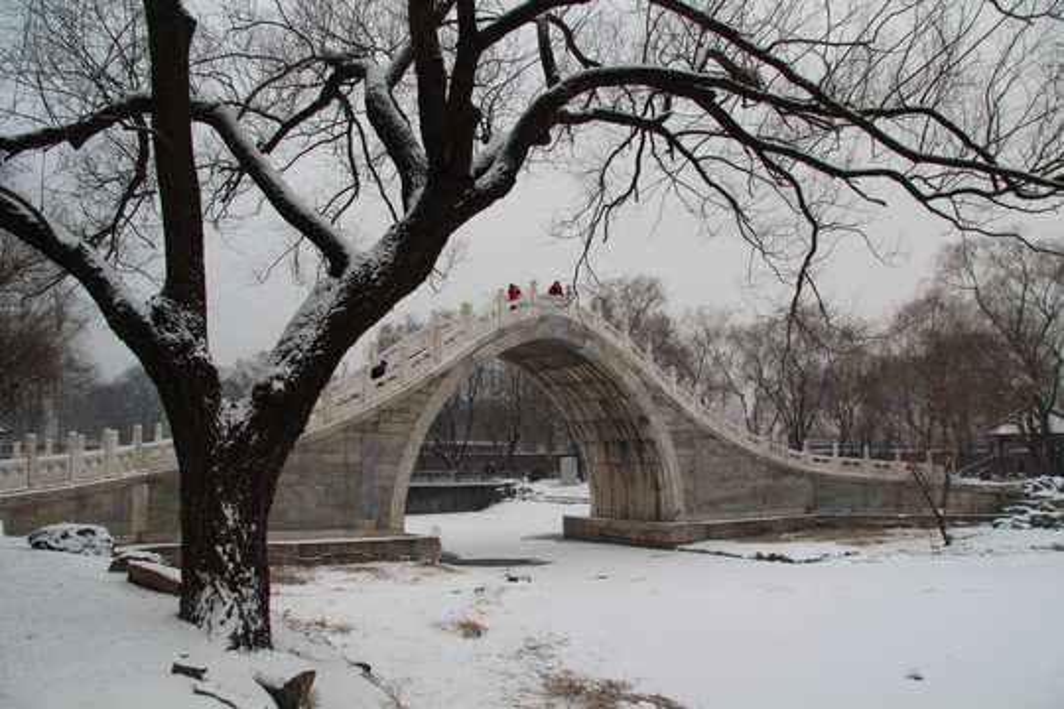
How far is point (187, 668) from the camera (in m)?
4.465
